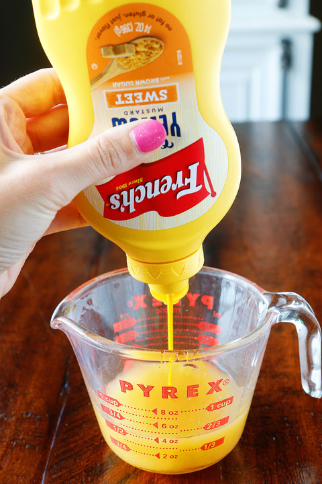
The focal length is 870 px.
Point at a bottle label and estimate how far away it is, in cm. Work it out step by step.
Location: (164, 96)
Edges: (132, 3), (172, 225)
Apparent size = √((172 - 132)² + (225 - 3)²) = 226 px
True size ≈ 11.0 cm
Distance = focal length × true size / apparent size = 870 × 11.0 / 226 = 42.3 cm
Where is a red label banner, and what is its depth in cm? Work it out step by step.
Location: (159, 186)
Edges: (104, 205), (207, 170)
Apparent size = √((207 - 104)² + (205 - 170)²) = 109 px
True size ≈ 5.4 cm
Distance = focal length × true size / apparent size = 870 × 5.4 / 109 = 43.1 cm
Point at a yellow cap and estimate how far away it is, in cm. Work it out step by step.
Location: (167, 273)
Edges: (133, 277), (200, 268)
Apparent size = √((200 - 133)² + (277 - 268)²) = 68 px
True size ≈ 3.6 cm
Distance = focal length × true size / apparent size = 870 × 3.6 / 68 = 46.1 cm
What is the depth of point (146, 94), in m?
0.416
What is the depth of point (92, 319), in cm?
52.2
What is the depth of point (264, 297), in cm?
49.4
